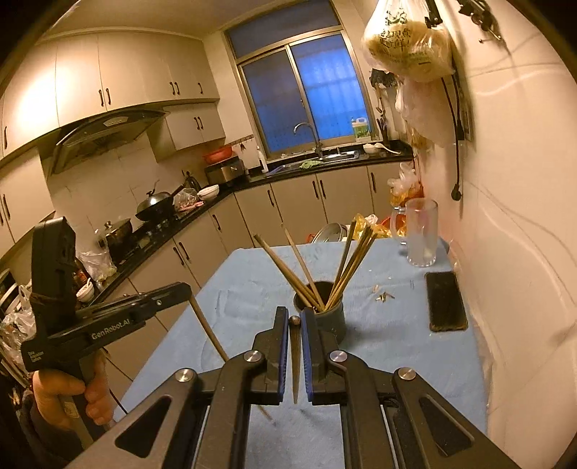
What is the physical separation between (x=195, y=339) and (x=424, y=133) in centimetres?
85.1

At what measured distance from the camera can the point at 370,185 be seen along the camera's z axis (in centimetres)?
140.1

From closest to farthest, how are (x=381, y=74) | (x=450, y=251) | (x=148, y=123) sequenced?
(x=450, y=251), (x=381, y=74), (x=148, y=123)

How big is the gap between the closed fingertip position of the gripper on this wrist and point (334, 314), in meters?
0.221

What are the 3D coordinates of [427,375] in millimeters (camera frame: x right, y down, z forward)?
(211, 188, 262)

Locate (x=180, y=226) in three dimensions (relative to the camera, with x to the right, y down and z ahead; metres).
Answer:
(-0.692, -0.182, 1.250)

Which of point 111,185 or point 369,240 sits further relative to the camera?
point 111,185

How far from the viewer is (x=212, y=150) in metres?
2.142

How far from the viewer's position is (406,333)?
0.343 metres

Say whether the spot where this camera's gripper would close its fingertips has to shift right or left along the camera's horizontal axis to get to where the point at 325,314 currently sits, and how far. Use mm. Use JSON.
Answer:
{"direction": "right", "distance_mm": 49}

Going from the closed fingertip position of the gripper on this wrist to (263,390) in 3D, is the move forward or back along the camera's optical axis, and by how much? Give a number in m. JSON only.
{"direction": "back", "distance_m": 0.062}

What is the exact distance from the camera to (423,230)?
0.427 m

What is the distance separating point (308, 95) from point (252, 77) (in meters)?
0.616

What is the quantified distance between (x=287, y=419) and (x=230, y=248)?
1542 mm

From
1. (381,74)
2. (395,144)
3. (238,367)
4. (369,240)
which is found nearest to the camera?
(238,367)

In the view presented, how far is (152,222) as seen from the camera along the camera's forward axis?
131.0cm

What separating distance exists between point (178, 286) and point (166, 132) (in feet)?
5.880

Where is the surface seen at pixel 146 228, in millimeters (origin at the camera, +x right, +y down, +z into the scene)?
(-1073, -201, 1379)

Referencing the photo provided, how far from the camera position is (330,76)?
1.529 meters

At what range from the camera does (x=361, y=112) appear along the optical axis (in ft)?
5.418

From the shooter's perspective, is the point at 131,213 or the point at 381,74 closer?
the point at 381,74

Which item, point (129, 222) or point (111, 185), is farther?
point (111, 185)

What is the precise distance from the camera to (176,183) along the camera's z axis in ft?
5.854

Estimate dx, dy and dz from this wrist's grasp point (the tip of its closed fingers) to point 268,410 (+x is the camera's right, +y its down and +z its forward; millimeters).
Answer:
(-39, 211, 161)

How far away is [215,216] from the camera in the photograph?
155.0cm

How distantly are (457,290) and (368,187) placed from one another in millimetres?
1196

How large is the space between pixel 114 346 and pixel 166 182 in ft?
4.769
